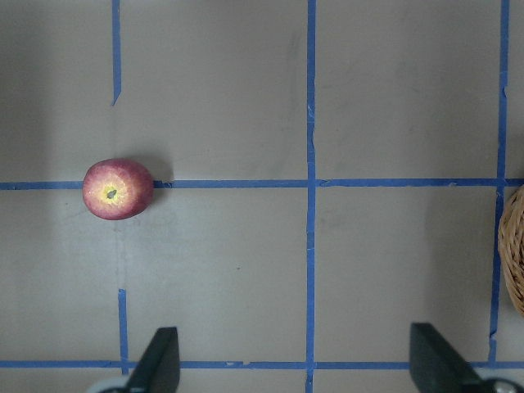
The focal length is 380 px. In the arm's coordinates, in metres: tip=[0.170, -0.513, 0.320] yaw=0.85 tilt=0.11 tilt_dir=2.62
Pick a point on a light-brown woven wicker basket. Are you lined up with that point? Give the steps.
Light-brown woven wicker basket: at (512, 221)
Spot straight below the gripper: (279, 239)
Gap right in the picture ≈ 0.251 m
Gap up in the picture ≈ 0.023 m
Picture right, in the arm's axes = (cos(yaw), sin(yaw)) = (cos(0.85), sin(0.85)) = (0.660, 0.751)
Picture up, in the arm's axes = (-sin(yaw), cos(yaw)) = (-0.751, 0.660)
Move = gap right * picture right + gap up * picture up = 0.251 * (0.660, 0.751) + 0.023 * (-0.751, 0.660) = (0.148, 0.204) m
New position = tip + move = (0.170, -0.513) + (0.148, 0.204) = (0.318, -0.309) m
Length of the move = sqrt(0.148^2 + 0.204^2) = 0.252 m
Lined up (within 0.02 m)? 0.252 >= 0.02, so no
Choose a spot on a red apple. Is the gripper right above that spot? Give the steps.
Red apple: at (117, 188)
Spot straight below the gripper: (279, 239)
Gap right in the picture ≈ -0.180 m
Gap up in the picture ≈ 0.069 m
Picture right, in the arm's axes = (cos(yaw), sin(yaw)) = (cos(0.85), sin(0.85)) = (0.660, 0.751)
Picture up, in the arm's axes = (-sin(yaw), cos(yaw)) = (-0.751, 0.660)
Move = gap right * picture right + gap up * picture up = -0.180 * (0.660, 0.751) + 0.069 * (-0.751, 0.660) = (-0.171, -0.090) m
New position = tip + move = (0.170, -0.513) + (-0.171, -0.090) = (-0.001, -0.603) m
Length of the move = sqrt((-0.171)^2 + (-0.090)^2) = 0.193 m
Lined up (within 0.02 m)? 0.193 >= 0.02, so no
